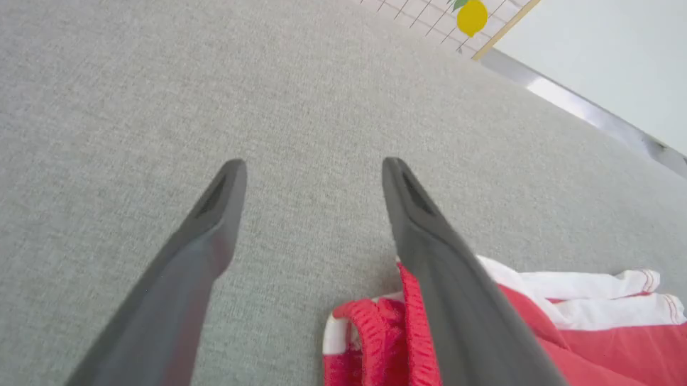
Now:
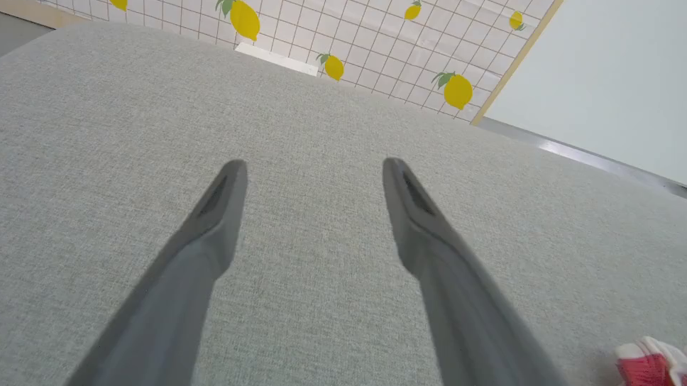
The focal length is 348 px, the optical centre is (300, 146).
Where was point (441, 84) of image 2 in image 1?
[457, 7]
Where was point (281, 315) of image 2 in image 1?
[276, 255]
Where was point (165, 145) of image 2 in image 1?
[162, 63]
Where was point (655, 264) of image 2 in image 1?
[622, 231]
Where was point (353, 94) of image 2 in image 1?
[368, 17]
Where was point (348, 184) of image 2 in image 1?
[352, 125]
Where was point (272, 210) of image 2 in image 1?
[274, 148]
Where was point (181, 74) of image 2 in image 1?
out of view
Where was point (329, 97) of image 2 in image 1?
[343, 19]
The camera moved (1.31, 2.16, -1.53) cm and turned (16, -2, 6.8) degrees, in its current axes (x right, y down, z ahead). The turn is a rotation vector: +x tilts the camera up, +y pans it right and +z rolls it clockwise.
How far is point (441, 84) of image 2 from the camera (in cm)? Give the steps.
Same point in image 1: (457, 7)
Lens distortion: small
With the camera's turn undone = (457, 7) rotated by (-16, 2, -6.8) degrees = (449, 93)
Shift in y = 93 − 84 = 9 px, too small to triangulate
Depth by eye ≈ 91.1 cm
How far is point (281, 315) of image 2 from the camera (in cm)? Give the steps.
Same point in image 1: (276, 255)
Lens distortion: small
With the camera's turn undone = (276, 255) rotated by (-16, 2, -6.8) degrees = (307, 377)
Shift in y = 377 − 315 = 62 px
Pixels from centre = 377 − 146 = 231 px
Depth = (focal length × move down − pixels from centre × move ahead) ÷ shift = (348 × 2.16 − 231 × (-1.53)) ÷ 62 = (751.68 − (-353.43)) ÷ 62 = 1105.11 ÷ 62 = 17.8 cm
